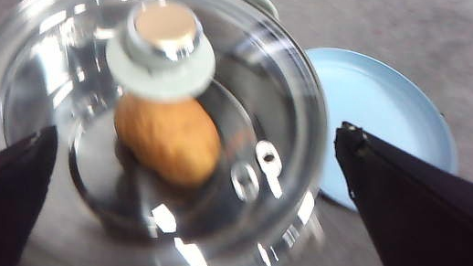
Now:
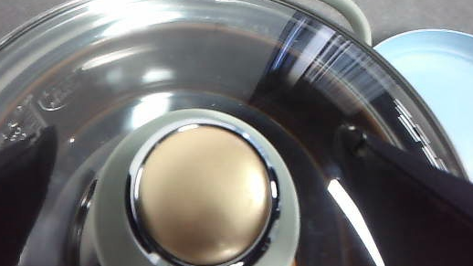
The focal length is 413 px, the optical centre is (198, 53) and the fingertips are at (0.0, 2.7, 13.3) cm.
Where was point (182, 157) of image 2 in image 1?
[157, 14]
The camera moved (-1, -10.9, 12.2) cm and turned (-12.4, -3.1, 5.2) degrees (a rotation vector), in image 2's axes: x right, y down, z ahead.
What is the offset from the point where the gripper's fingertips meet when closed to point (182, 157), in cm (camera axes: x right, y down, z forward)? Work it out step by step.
Match in image 1: (157, 14)
Lens distortion: small
With the camera's turn undone = (157, 14) rotated by (12.4, 3.1, -5.2) degrees = (171, -76)
Disparity in y = -76 - 157 = -233 px
Pixels from centre = -76 - 53 = -129 px
Depth = (focal length * move down - pixels from centre * move ahead) / disparity = (413 * (-10.9) - (-129) * 12.2) / (-233) = (-4501.7 - (-1573.8)) / (-233) = -2927.9 / (-233) = 12.6 cm
Right of the camera = (x - centre x) * depth / focal length = (182 - 198) * 12.6 / 413 = -0.5 cm
Down from the camera = (y - centre y) * depth / focal length = (157 - 53) * 12.6 / 413 = 3.2 cm
From the fingertips = (right, down, depth) - fingertips = (-0.5, 3.2, 12.6) - (0.0, 2.7, 13.3) = (-0.5, 0.5, -0.7) cm
Between the fingers? yes
